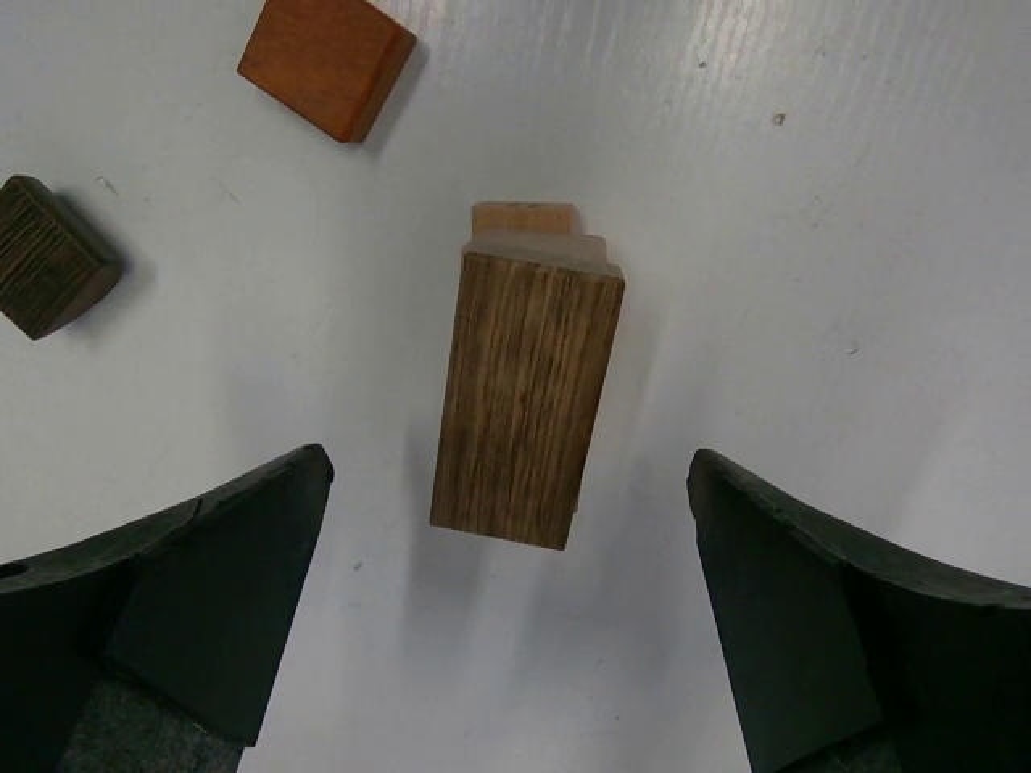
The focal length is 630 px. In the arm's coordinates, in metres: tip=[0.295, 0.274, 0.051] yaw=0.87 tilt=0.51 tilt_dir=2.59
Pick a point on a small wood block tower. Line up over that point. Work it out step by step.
Small wood block tower: at (524, 395)
Going straight down, the gripper lands at: (506, 461)
Gap right in the image ≈ 0.006 m
Gap up in the image ≈ 0.025 m
Image right, in the arm's axes = (cos(yaw), sin(yaw)) = (cos(0.87), sin(0.87)) = (0.645, 0.764)
Image up, in the arm's axes = (-sin(yaw), cos(yaw)) = (-0.764, 0.645)
Move = gap right * image right + gap up * image up = 0.006 * (0.645, 0.764) + 0.025 * (-0.764, 0.645) = (-0.015, 0.021) m
New position = tip + move = (0.295, 0.274) + (-0.015, 0.021) = (0.280, 0.295) m
Distance to move = sqrt((-0.015)^2 + 0.021^2) = 0.026 m
Lined up before moving (within 0.02 m)? 0.026 >= 0.02, so no
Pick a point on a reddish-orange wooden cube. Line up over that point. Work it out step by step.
Reddish-orange wooden cube: at (326, 62)
Going straight down, the gripper lands at: (506, 461)
Gap right in the image ≈ -0.043 m
Gap up in the image ≈ 0.088 m
Image right, in the arm's axes = (cos(yaw), sin(yaw)) = (cos(0.87), sin(0.87)) = (0.645, 0.764)
Image up, in the arm's axes = (-sin(yaw), cos(yaw)) = (-0.764, 0.645)
Move = gap right * image right + gap up * image up = -0.043 * (0.645, 0.764) + 0.088 * (-0.764, 0.645) = (-0.095, 0.024) m
New position = tip + move = (0.295, 0.274) + (-0.095, 0.024) = (0.200, 0.298) m
Distance to move = sqrt((-0.095)^2 + 0.024^2) = 0.098 m
Lined up before moving (within 0.02 m)? 0.098 >= 0.02, so no
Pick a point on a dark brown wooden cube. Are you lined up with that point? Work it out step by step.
Dark brown wooden cube: at (49, 260)
Going straight down, the gripper lands at: (506, 461)
Gap right in the image ≈ -0.123 m
Gap up in the image ≈ 0.042 m
Image right, in the arm's axes = (cos(yaw), sin(yaw)) = (cos(0.87), sin(0.87)) = (0.645, 0.764)
Image up, in the arm's axes = (-sin(yaw), cos(yaw)) = (-0.764, 0.645)
Move = gap right * image right + gap up * image up = -0.123 * (0.645, 0.764) + 0.042 * (-0.764, 0.645) = (-0.111, -0.067) m
New position = tip + move = (0.295, 0.274) + (-0.111, -0.067) = (0.184, 0.207) m
Distance to move = sqrt((-0.111)^2 + (-0.067)^2) = 0.130 m
Lined up (within 0.02 m)? 0.130 >= 0.02, so no
